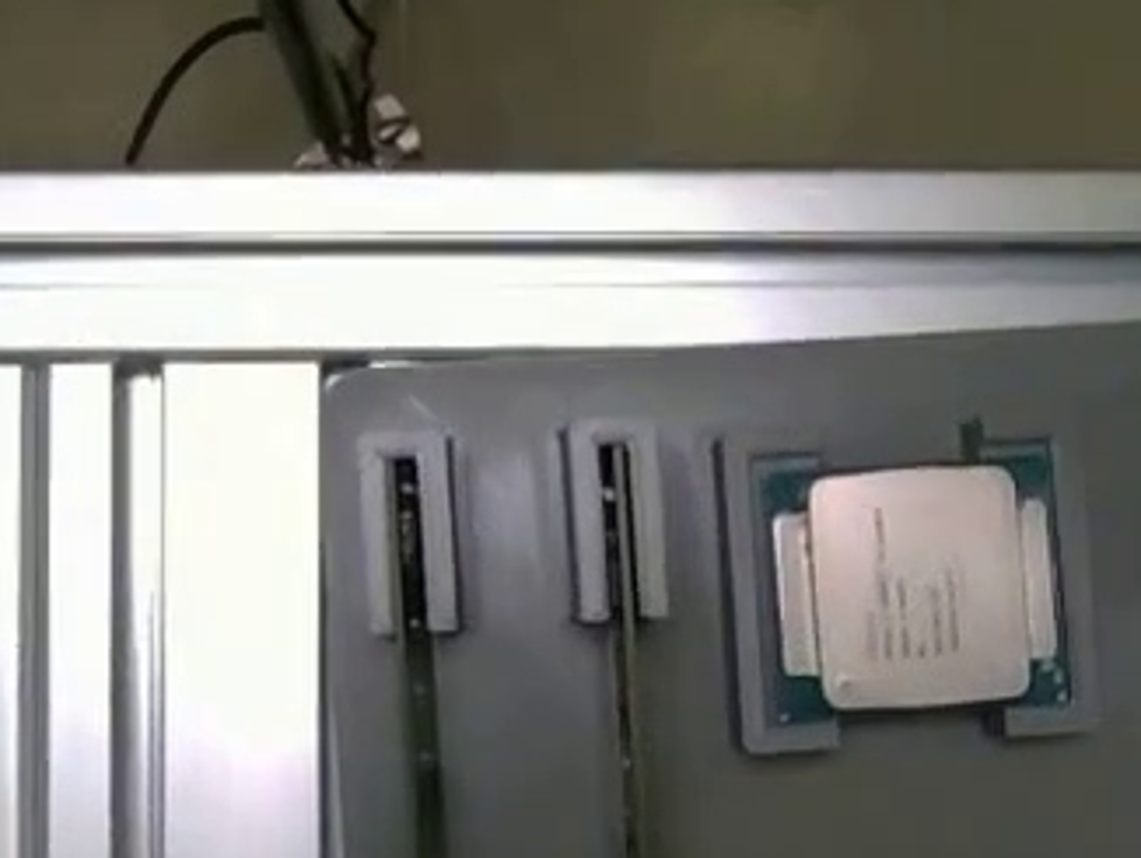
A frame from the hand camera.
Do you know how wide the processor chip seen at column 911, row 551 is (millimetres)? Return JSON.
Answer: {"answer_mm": 38}
